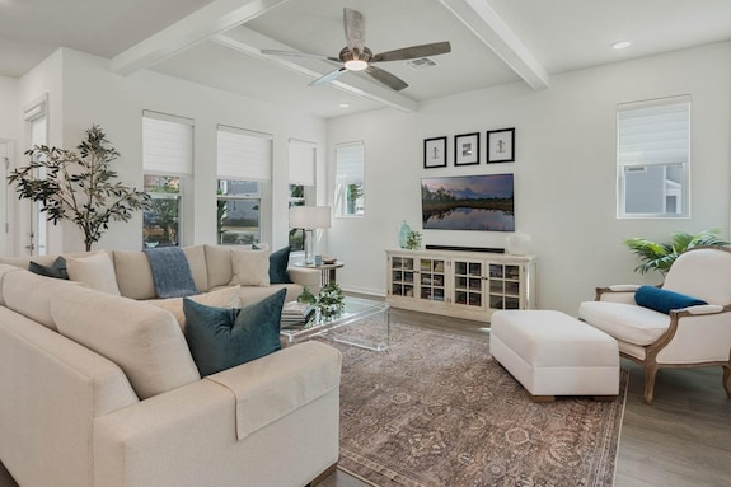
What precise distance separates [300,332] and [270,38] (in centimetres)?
269

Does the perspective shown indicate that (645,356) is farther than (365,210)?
No

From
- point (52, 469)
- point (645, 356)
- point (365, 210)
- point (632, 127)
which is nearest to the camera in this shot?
point (52, 469)

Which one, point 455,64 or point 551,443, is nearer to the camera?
point 551,443

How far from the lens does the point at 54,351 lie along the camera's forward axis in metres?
1.45

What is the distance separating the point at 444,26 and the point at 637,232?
287cm

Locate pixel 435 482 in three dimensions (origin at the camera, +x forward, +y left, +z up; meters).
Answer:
(1.93, -0.32, -1.09)

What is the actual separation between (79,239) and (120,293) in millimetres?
1019

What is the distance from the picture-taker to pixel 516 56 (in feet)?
13.0

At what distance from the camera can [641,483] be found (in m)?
1.97

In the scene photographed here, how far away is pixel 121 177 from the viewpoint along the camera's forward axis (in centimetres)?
446

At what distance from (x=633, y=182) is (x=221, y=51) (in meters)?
4.45

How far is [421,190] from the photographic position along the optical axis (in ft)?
20.0

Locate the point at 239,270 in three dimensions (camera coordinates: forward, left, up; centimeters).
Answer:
(445, 133, -28)

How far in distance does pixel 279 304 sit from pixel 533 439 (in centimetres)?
162

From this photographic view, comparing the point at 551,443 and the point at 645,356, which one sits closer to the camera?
the point at 551,443

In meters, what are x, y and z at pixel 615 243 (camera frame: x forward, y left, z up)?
(4.62, -2.66, 0.00)

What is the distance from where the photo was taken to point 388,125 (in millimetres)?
6391

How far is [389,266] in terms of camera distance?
19.3ft

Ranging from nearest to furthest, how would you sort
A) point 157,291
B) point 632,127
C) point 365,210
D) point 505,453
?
point 505,453 → point 157,291 → point 632,127 → point 365,210

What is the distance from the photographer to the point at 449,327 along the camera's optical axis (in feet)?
15.6

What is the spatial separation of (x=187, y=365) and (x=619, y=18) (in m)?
4.10

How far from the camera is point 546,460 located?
6.99ft
